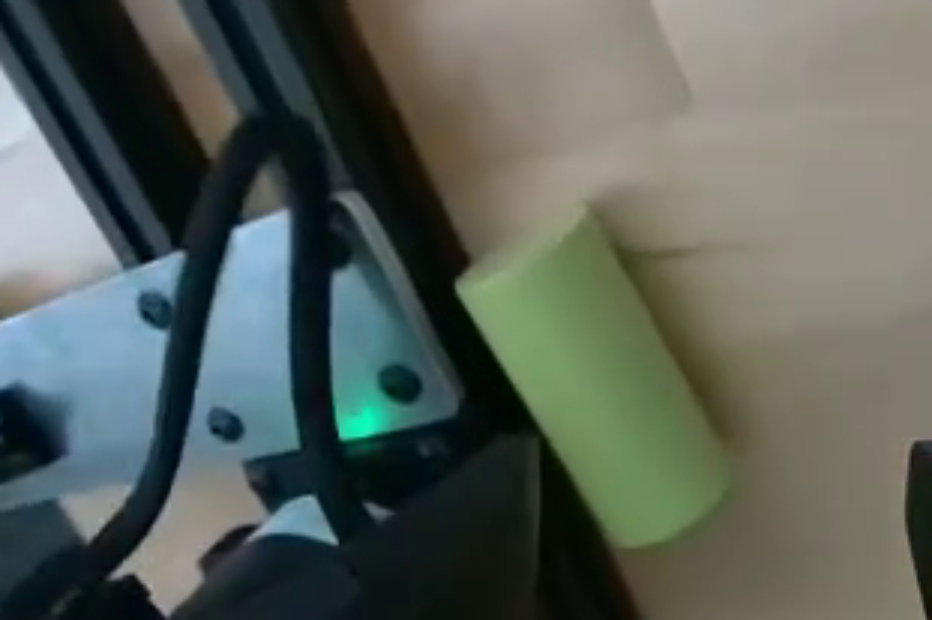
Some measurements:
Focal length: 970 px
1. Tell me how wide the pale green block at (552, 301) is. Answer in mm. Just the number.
28
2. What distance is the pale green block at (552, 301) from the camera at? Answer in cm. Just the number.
17.4
